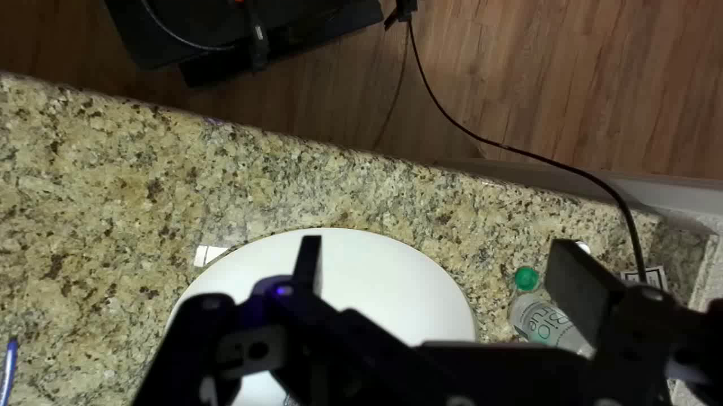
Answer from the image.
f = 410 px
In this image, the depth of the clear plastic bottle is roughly 54.6 centimeters.
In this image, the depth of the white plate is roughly 55.0 centimeters.
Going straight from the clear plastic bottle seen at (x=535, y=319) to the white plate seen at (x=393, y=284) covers 19.2 centimeters.
